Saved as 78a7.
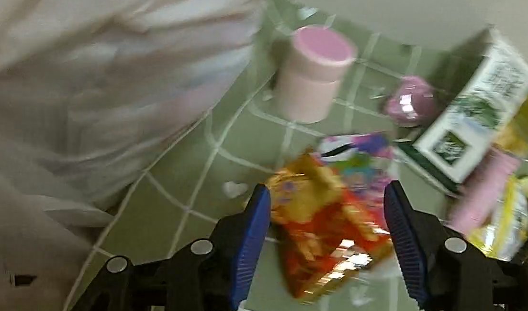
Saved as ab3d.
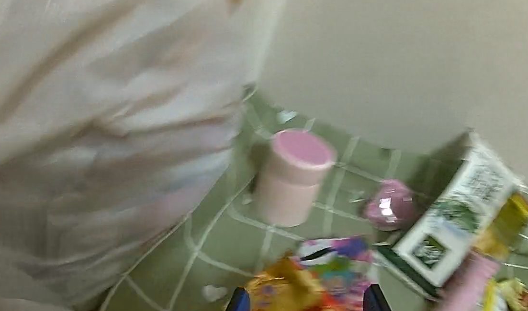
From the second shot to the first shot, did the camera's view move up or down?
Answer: Down
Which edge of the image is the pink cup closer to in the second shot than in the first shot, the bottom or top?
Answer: Bottom
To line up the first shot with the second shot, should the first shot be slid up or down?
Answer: Down
